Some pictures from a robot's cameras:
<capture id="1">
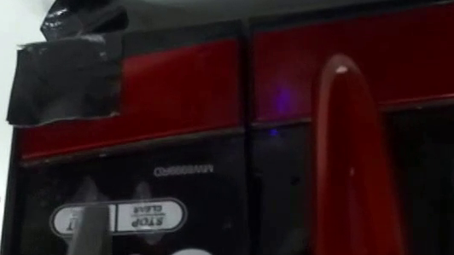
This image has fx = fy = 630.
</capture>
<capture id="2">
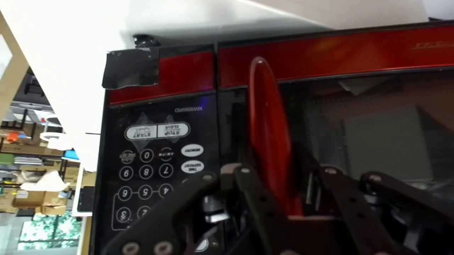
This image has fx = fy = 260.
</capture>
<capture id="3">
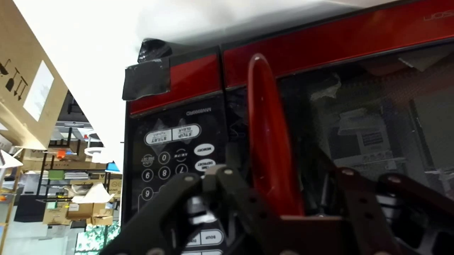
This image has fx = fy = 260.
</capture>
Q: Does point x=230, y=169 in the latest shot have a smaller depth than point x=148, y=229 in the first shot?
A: Yes.
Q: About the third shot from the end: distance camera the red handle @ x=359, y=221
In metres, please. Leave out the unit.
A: 0.184
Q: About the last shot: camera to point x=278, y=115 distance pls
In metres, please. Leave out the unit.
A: 0.169
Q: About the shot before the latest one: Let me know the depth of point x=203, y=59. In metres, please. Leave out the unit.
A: 0.233
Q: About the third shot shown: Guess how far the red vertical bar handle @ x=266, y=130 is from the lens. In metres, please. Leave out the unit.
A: 0.166
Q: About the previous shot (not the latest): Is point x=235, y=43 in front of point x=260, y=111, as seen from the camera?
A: No.
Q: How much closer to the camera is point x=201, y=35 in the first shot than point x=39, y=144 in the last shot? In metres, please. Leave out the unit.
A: 0.862
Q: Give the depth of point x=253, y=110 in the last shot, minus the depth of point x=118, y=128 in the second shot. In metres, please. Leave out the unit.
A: -0.050
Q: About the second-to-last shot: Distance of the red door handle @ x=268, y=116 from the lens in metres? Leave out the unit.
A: 0.170
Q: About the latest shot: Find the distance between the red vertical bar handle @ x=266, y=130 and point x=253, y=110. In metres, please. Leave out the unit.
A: 0.018
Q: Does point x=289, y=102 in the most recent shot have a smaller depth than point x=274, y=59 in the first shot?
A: Yes.
